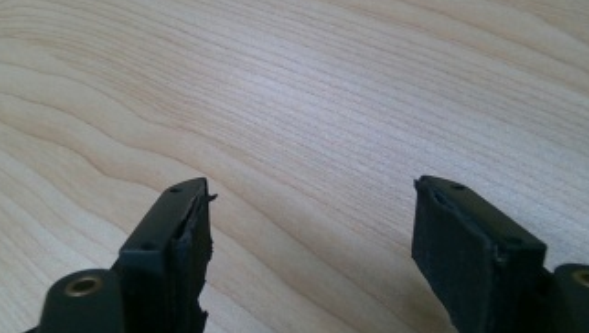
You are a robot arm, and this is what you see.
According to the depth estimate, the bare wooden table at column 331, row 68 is 15.5 cm from the camera.
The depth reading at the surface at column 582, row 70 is 13.5 cm.
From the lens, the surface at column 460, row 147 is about 13.3 cm away.
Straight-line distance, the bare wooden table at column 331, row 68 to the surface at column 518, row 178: 7.5 cm.
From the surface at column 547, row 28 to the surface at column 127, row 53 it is 17.0 cm.
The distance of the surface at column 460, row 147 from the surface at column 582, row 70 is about 4.8 cm.
